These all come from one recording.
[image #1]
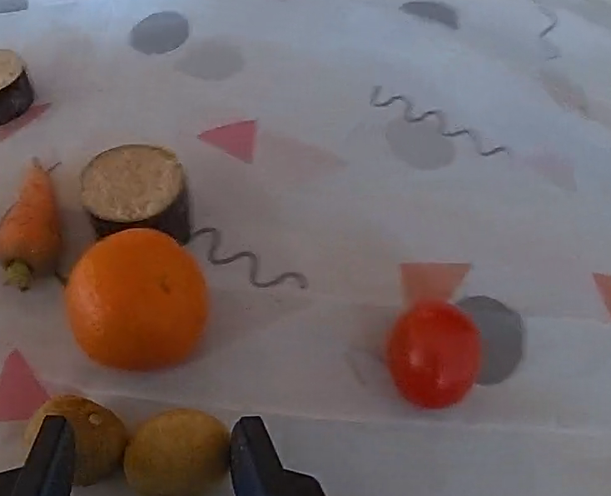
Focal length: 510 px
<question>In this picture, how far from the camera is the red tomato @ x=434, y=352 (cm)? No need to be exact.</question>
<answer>14</answer>
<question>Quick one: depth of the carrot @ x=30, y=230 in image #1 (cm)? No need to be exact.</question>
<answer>15</answer>
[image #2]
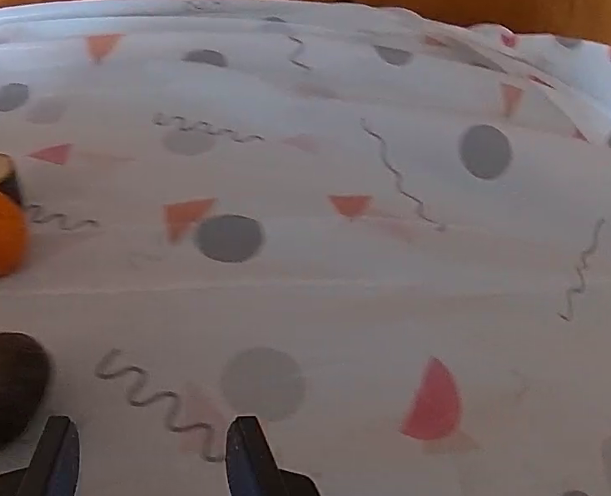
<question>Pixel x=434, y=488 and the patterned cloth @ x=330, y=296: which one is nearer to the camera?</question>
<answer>pixel x=434, y=488</answer>
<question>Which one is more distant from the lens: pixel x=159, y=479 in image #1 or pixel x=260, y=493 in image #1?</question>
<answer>pixel x=159, y=479 in image #1</answer>
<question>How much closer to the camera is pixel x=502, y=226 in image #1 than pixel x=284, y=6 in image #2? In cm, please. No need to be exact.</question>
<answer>24</answer>
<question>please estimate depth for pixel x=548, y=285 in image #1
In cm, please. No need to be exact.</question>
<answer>18</answer>
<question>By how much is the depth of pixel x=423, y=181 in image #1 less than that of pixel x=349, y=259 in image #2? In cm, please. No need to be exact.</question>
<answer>4</answer>
